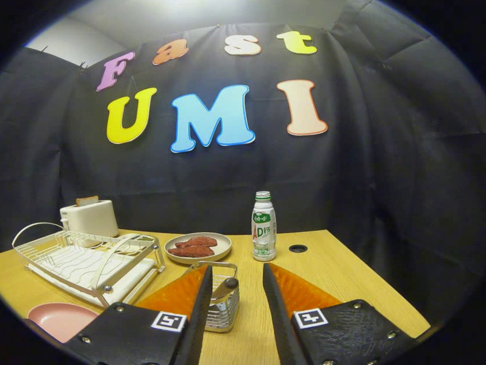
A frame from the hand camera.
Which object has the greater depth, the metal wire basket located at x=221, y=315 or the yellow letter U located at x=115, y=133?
yellow letter U
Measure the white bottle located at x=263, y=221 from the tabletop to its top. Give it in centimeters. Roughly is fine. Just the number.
18
